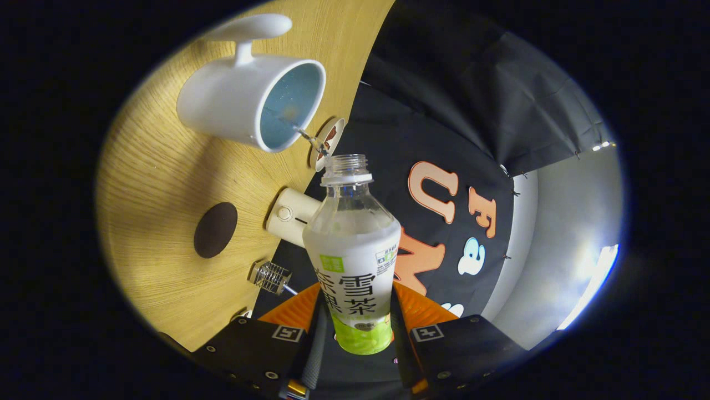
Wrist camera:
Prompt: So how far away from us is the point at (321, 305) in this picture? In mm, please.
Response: ~104 mm

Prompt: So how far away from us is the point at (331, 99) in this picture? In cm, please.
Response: ~35.1 cm

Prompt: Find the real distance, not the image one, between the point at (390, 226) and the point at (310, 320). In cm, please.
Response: ~7.7 cm

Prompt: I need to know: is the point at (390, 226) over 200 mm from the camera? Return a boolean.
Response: false

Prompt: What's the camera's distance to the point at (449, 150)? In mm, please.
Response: ~881 mm

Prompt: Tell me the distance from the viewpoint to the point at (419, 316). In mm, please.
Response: ~83 mm

